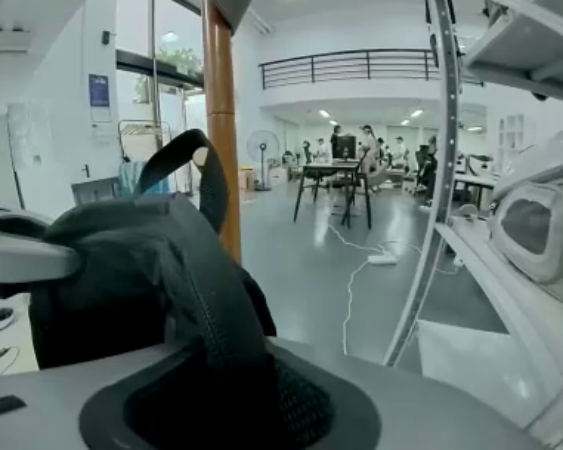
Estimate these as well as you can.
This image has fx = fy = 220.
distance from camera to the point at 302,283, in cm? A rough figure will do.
163

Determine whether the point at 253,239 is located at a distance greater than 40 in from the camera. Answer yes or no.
yes

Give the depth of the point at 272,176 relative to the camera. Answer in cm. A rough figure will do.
554

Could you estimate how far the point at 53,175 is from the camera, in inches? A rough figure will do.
60

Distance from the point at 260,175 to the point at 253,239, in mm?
3203

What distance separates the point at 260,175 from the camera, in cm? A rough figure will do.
534

